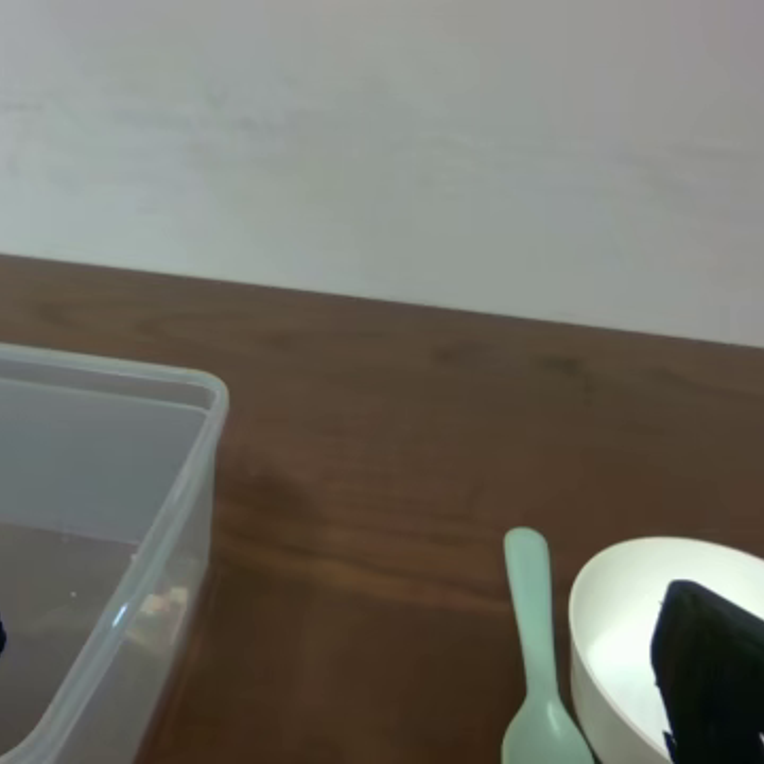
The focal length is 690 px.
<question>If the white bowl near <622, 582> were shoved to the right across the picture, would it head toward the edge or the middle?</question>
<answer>the edge</answer>
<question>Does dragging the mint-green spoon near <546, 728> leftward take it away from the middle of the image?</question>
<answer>no</answer>
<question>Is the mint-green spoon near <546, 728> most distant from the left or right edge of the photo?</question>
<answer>left</answer>
